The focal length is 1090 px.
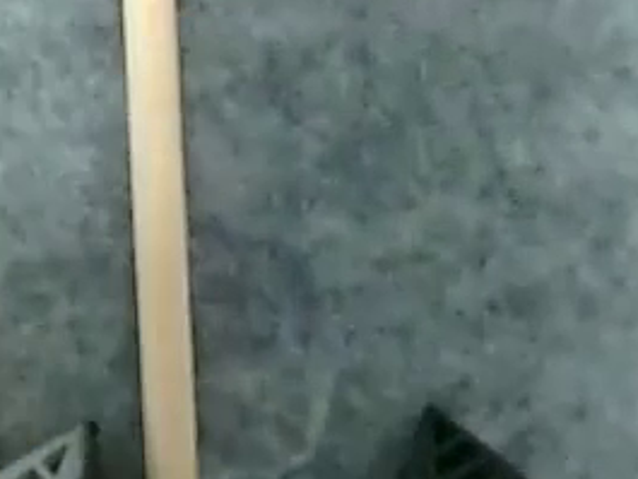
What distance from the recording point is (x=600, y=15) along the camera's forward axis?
0.459 feet

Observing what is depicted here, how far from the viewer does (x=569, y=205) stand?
14.2 cm

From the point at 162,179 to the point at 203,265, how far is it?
0.01 metres

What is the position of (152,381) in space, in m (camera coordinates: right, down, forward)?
(-0.021, 0.018, 0.135)

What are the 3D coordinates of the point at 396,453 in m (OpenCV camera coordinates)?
(0.010, 0.028, 0.143)

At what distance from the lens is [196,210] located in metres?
0.14

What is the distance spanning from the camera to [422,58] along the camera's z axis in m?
0.14

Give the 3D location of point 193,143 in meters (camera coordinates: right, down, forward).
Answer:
(-0.016, -0.012, 0.135)

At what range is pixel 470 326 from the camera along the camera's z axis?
0.468 feet

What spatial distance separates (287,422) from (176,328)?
0.02 meters

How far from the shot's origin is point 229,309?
138 mm

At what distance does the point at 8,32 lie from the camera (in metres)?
0.13

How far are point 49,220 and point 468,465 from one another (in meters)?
0.06

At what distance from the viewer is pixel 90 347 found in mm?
136

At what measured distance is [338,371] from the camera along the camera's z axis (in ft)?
0.46

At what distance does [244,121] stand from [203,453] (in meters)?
0.04
